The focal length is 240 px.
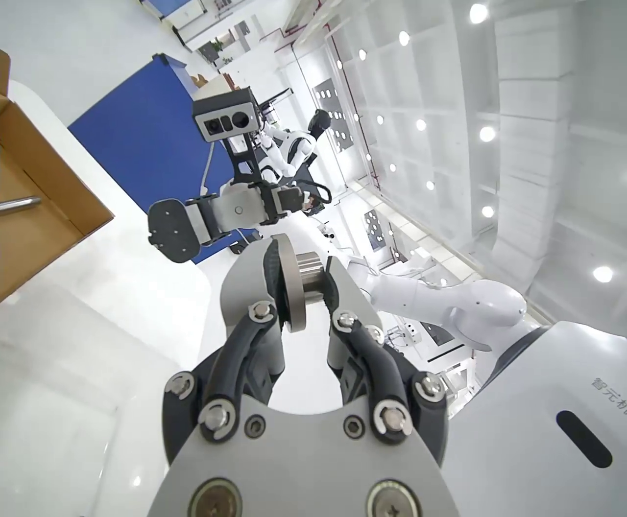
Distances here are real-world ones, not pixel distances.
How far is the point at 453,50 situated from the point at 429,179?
8.272 feet

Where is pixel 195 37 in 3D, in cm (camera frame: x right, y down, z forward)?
(-228.9, -473.9, 456.1)

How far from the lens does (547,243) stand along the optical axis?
3.920 m

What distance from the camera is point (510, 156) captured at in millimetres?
3835

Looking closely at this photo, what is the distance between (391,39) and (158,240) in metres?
6.506

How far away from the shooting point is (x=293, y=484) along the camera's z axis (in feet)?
0.157

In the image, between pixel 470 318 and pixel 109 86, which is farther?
pixel 109 86

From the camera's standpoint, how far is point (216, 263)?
2.173 metres

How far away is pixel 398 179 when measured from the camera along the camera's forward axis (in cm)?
661.8

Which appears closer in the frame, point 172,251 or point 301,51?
point 172,251

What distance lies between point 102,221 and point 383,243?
7.332 m

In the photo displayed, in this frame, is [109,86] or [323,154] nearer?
[109,86]

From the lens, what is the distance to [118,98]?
2.101 feet

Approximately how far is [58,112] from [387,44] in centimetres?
593.2

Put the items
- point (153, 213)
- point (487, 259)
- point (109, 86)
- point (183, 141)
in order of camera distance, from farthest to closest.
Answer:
point (487, 259)
point (109, 86)
point (183, 141)
point (153, 213)

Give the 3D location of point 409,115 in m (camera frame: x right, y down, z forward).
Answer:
(2.333, -3.336, 5.088)

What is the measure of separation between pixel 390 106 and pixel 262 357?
6.956 metres

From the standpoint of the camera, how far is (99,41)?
1919 mm

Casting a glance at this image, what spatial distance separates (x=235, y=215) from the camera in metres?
0.256

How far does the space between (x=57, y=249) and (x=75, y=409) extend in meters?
0.228

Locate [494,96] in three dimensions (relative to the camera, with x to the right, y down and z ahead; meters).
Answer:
(3.211, -2.847, 3.683)

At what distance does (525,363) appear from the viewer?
321 millimetres

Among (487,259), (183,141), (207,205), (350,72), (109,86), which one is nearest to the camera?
(207,205)
